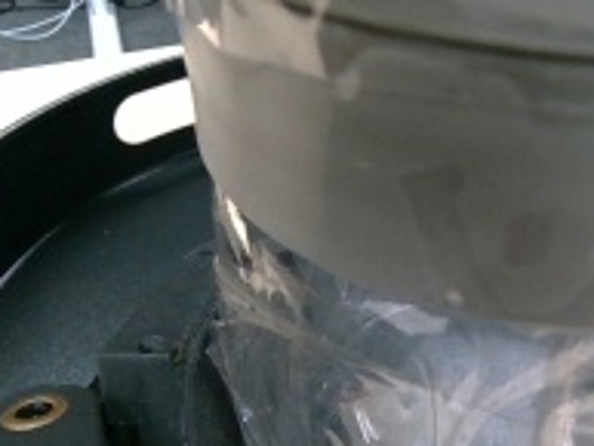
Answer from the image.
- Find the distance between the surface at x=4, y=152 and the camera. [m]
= 0.217
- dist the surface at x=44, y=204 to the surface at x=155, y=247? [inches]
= 1.5
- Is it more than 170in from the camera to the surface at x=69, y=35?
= no
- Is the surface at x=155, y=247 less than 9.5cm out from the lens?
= no
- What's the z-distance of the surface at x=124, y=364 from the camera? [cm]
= 7.7
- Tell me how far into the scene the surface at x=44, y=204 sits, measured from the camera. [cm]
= 23.7
